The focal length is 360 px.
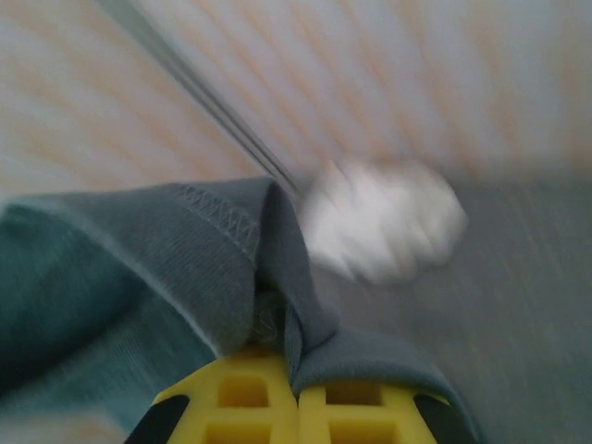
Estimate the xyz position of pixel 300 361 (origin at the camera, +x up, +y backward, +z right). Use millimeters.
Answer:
(-30, -76, 0)

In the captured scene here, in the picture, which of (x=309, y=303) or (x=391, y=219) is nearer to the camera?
(x=309, y=303)

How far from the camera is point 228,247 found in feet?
0.242

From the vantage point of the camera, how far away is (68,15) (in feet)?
1.823

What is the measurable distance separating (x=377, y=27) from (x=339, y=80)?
11.4cm

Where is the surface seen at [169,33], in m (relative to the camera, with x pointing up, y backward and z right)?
(0.323, -0.625, -0.227)

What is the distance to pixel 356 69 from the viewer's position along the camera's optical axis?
51.4cm

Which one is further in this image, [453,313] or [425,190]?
[425,190]

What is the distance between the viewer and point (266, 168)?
0.842m

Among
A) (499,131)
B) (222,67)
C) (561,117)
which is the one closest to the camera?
(561,117)

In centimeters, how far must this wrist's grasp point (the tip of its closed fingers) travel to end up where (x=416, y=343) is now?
42.0

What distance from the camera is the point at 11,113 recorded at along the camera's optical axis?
51.4 cm

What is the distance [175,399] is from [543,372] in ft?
1.428

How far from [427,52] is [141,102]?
48.5 centimetres

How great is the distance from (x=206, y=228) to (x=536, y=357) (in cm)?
43.9

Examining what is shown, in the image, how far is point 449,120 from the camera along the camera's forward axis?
517mm

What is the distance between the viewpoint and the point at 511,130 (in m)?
0.483

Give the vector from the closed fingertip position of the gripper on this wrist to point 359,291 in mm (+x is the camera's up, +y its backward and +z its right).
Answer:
(-77, -462, 91)

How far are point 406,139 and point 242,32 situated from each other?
1.003 ft

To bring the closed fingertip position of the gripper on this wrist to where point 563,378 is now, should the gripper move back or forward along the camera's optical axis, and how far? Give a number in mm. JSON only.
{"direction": "forward", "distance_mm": 269}

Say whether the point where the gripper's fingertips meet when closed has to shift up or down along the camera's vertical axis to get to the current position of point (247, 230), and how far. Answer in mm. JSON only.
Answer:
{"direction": "up", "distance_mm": 33}

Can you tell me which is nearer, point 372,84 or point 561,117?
point 561,117

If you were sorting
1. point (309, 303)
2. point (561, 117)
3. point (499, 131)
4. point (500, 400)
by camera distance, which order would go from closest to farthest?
point (309, 303)
point (500, 400)
point (561, 117)
point (499, 131)

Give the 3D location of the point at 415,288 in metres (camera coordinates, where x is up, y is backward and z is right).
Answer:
(-0.097, -0.506, 0.163)

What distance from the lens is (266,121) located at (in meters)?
0.728

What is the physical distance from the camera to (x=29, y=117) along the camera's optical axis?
52.8 centimetres

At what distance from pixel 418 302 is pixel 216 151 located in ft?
1.646
